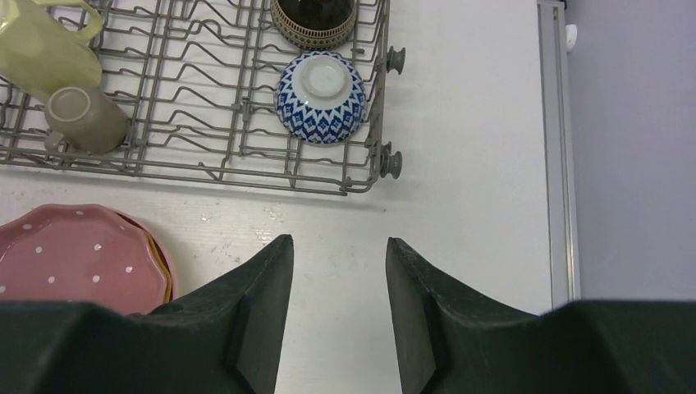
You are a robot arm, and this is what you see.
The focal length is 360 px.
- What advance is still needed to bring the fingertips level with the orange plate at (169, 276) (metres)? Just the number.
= 0.083
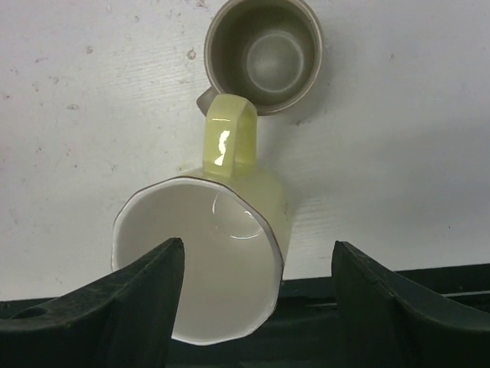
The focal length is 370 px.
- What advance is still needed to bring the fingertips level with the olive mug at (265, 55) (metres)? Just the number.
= 0.148
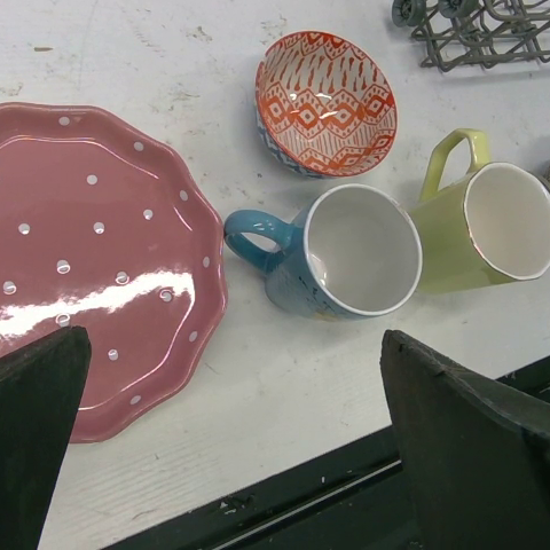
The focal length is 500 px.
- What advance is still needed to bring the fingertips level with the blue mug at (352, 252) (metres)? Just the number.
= 0.162
